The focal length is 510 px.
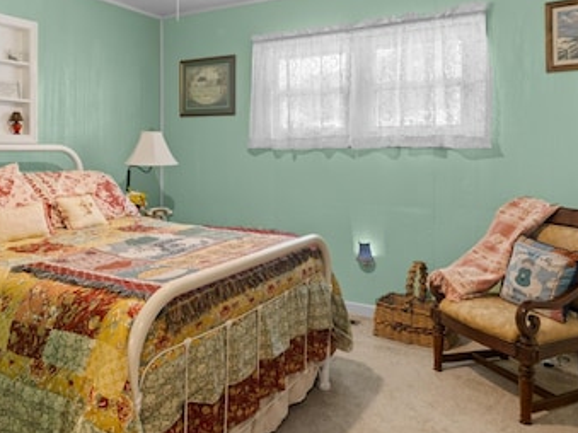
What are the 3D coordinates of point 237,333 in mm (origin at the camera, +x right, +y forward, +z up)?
(-226, 2237, -488)

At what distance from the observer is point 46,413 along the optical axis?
5.83 ft

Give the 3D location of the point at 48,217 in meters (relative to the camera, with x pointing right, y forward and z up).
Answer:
(-1.59, 3.26, 0.00)

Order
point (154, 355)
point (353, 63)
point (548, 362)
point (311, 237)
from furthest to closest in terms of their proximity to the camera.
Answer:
point (353, 63)
point (548, 362)
point (311, 237)
point (154, 355)

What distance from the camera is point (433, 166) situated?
402 centimetres

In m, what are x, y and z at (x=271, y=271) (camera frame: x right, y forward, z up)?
(-0.09, 2.52, -0.26)

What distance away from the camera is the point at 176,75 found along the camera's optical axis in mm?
5043

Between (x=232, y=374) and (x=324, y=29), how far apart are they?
3086mm

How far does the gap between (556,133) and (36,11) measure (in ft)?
13.3

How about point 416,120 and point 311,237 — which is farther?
point 416,120

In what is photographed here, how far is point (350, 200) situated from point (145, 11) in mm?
2777

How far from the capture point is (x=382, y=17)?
13.3 feet

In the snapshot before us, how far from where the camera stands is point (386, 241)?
4262mm

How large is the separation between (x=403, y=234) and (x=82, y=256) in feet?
8.45

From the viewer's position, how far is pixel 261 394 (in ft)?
7.93

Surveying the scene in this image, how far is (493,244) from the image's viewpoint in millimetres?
3438

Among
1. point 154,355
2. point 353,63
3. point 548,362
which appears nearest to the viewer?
point 154,355

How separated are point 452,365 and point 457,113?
70.3 inches

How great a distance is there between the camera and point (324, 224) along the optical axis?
178 inches

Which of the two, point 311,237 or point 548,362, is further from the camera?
point 548,362

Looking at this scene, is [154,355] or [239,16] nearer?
[154,355]

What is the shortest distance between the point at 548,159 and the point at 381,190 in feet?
3.98

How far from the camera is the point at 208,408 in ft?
6.77
